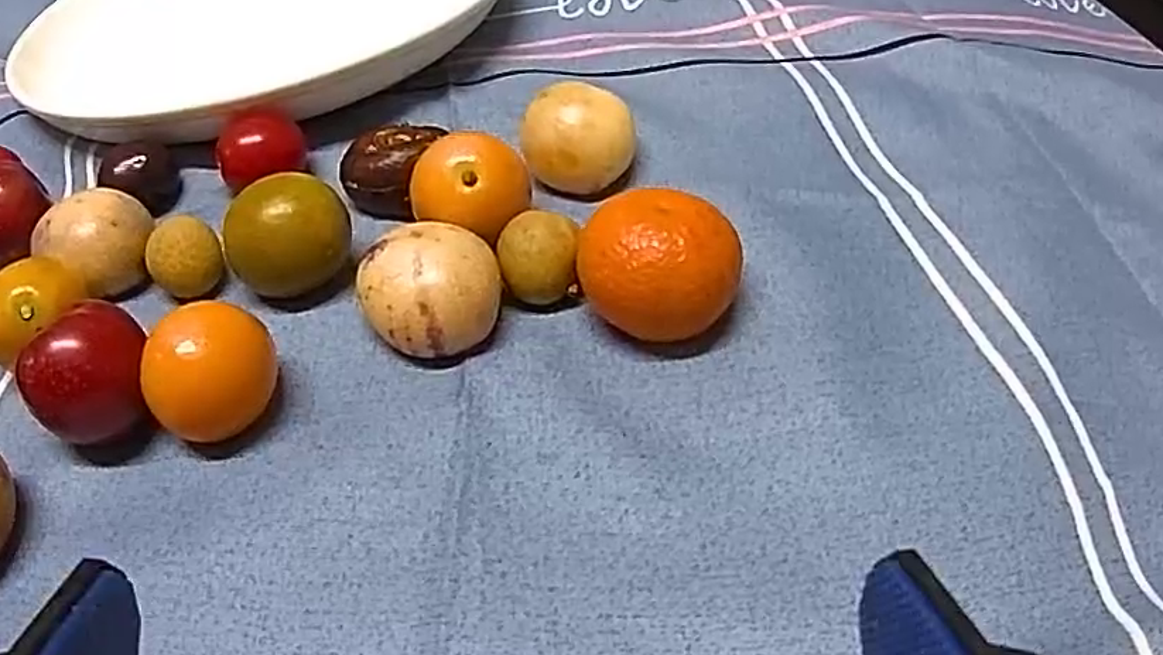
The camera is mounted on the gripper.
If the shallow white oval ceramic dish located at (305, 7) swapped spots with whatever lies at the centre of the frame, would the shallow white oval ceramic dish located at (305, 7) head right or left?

right

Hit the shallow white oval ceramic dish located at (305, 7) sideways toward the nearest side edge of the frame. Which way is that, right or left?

left

